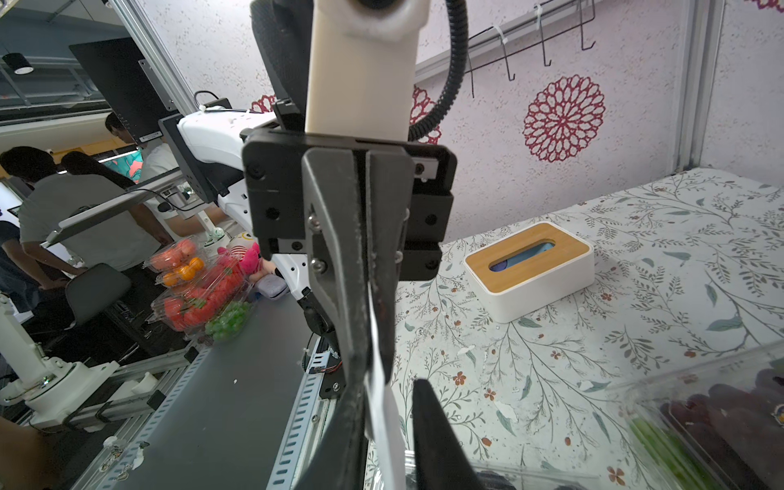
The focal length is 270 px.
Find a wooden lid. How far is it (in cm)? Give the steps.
Pixel: (530, 262)
Edges: (477, 277), (569, 235)
Apparent size = √((569 − 477)² + (277 − 235)²) = 101 px
Real size ≈ 17.1 cm
Depth = focal length × real size / apparent size = 270 × 17.1 / 101 = 45.7 cm
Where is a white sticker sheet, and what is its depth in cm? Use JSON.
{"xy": [383, 408], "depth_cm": 7.8}
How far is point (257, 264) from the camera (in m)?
0.875
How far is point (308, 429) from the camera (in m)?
0.423
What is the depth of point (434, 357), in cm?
44.4
